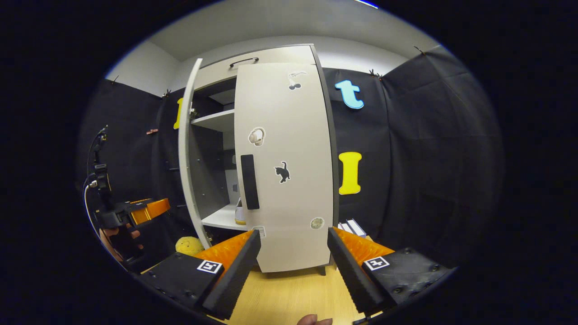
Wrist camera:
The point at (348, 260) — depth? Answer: Roughly 7.5cm.
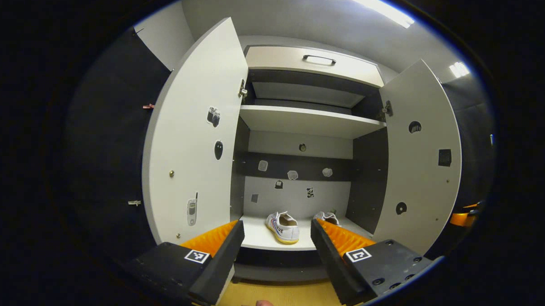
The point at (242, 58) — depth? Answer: Roughly 30.7cm.
